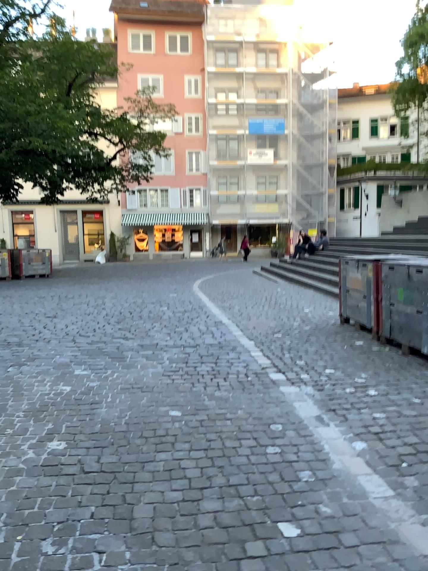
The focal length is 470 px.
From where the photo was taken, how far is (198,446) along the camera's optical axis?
112 inches

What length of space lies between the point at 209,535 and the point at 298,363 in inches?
105

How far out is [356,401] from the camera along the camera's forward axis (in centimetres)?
355

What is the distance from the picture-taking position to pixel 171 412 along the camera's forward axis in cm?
336

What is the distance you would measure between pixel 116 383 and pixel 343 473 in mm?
2092

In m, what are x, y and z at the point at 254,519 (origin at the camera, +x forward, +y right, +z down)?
(2.13, 0.18, 1.08)

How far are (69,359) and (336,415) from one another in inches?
103

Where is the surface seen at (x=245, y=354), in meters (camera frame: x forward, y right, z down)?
(4.85, 0.33, 0.77)

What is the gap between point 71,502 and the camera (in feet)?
7.37

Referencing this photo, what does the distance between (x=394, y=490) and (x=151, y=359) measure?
111 inches

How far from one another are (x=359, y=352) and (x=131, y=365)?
226cm

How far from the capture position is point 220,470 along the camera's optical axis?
2.55m

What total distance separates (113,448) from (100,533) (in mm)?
787

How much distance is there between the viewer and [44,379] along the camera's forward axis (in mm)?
4004

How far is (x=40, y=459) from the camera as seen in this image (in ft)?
8.66

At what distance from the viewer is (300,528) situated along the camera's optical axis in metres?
2.07

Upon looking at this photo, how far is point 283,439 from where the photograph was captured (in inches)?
116

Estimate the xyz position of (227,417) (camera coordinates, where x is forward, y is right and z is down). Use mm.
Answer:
(3299, 99, 960)
